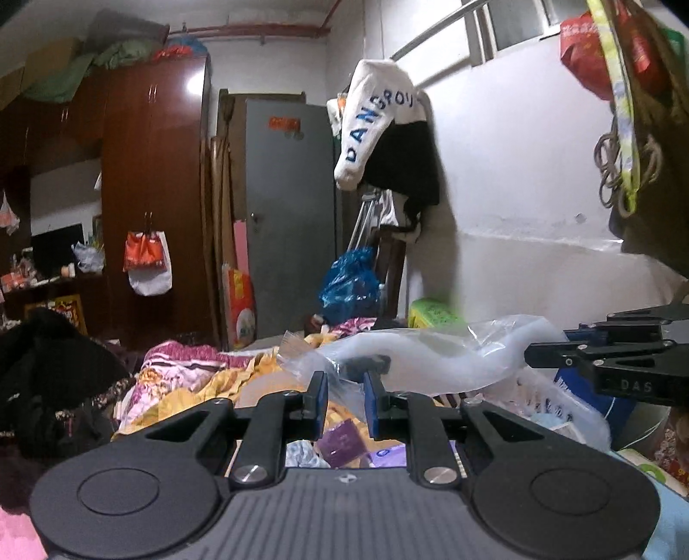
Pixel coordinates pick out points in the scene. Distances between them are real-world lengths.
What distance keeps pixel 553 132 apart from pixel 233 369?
1.327 metres

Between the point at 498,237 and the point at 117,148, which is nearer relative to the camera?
the point at 498,237

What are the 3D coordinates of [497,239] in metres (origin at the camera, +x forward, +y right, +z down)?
(1.017, 0.533, -0.233)

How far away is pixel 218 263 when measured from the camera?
2.351m

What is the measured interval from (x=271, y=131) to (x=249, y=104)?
0.316m

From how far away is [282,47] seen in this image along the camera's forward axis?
2.240 m

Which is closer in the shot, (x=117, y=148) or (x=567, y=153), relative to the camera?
(x=567, y=153)

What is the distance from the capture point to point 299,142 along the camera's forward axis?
237.4cm

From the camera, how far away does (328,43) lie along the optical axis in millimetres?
2308

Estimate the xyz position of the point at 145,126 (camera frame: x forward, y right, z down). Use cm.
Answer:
(166.8, -139.5, -125.4)

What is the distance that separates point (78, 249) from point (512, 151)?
2765 mm

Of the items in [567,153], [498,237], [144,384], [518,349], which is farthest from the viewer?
[498,237]

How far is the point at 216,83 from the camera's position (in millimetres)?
2167

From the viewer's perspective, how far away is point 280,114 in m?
2.255

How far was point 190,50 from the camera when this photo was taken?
1.607 m

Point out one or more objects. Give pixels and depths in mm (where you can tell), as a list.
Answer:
- white wall (517,216): 912 mm
- purple box (345,440)
- grey door (289,207): 2498 mm
- clear plastic bag (435,358)

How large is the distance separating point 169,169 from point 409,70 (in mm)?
1648

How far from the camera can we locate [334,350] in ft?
0.544
